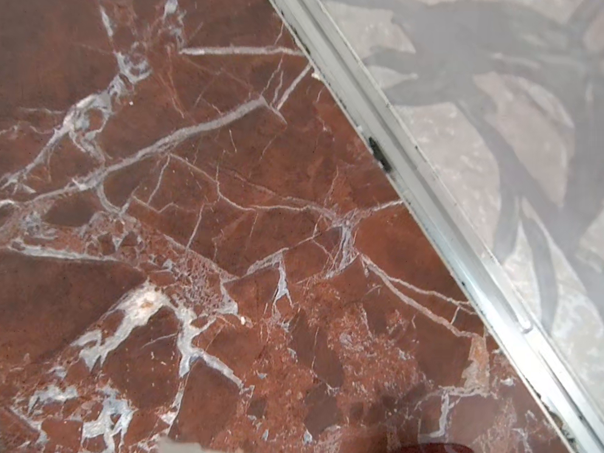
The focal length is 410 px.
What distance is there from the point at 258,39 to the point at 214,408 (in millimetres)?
226

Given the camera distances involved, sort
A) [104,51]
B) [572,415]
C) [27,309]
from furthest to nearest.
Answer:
[572,415], [104,51], [27,309]

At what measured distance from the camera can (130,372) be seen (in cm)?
20.8

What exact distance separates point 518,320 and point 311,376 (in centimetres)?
18.9

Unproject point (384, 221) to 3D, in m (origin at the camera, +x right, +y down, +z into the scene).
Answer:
(0.053, -0.002, 0.276)

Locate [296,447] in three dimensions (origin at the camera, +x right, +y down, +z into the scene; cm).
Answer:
(-0.3, 11.5, 21.8)

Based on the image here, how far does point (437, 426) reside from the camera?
243 millimetres

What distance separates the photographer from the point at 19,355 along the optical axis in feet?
0.644

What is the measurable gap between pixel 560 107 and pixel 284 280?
19.1cm

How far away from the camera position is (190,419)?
208mm

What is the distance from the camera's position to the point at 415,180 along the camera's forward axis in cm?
31.6

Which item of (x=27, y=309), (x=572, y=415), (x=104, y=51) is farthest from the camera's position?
(x=572, y=415)

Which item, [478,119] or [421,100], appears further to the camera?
[421,100]

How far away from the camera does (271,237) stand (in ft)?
0.825

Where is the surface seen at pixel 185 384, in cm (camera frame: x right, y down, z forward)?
(-6.3, 8.0, 21.3)

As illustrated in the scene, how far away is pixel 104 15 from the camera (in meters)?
0.266

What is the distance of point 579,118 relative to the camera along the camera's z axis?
0.833 ft

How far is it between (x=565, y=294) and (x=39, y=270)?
1.139ft

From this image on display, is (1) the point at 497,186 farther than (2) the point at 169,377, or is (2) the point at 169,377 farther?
(1) the point at 497,186

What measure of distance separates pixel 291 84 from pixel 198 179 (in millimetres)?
92

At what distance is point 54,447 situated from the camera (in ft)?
0.617

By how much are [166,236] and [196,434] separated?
10.3 centimetres
